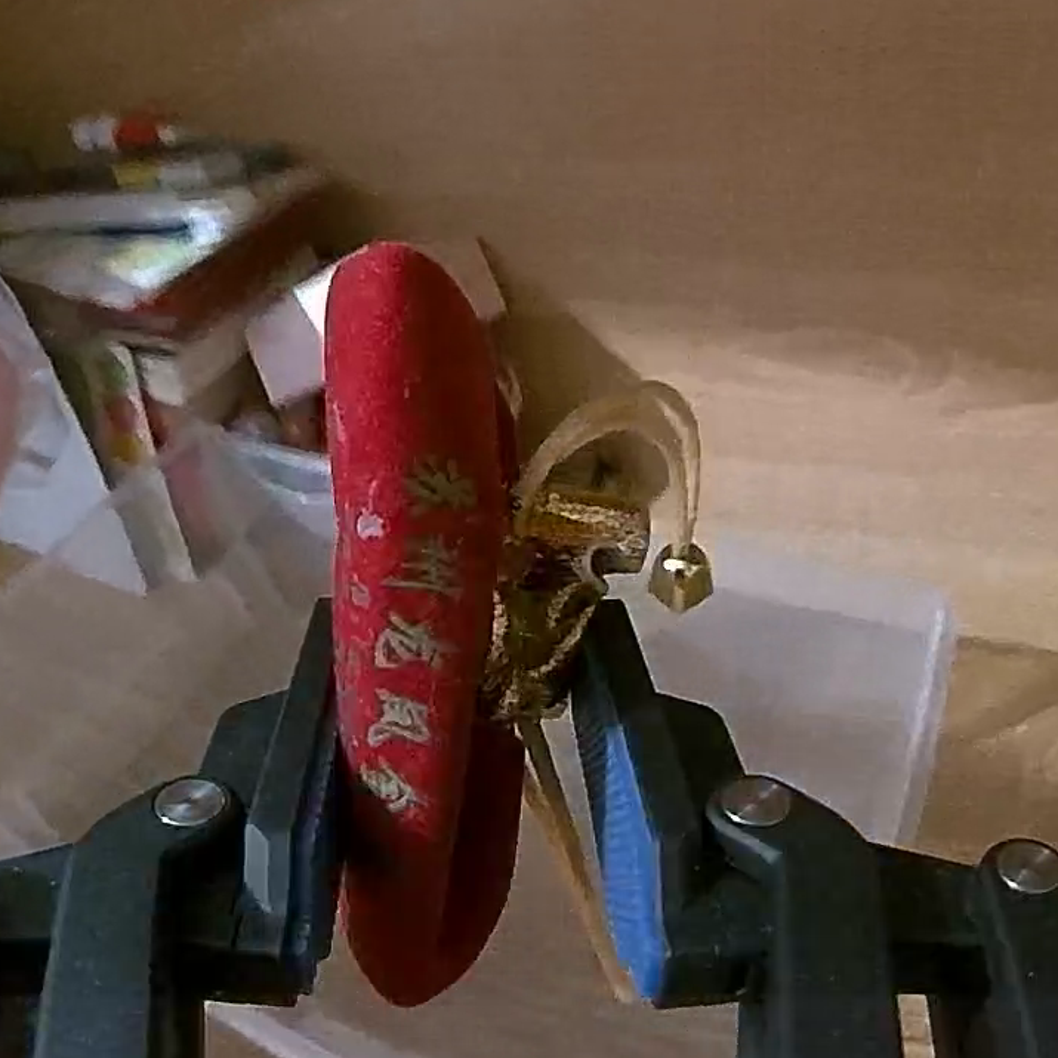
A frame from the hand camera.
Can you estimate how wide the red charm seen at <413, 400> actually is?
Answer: 1.5 centimeters.
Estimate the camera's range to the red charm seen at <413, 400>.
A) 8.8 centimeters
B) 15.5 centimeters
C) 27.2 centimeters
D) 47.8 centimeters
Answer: A) 8.8 centimeters
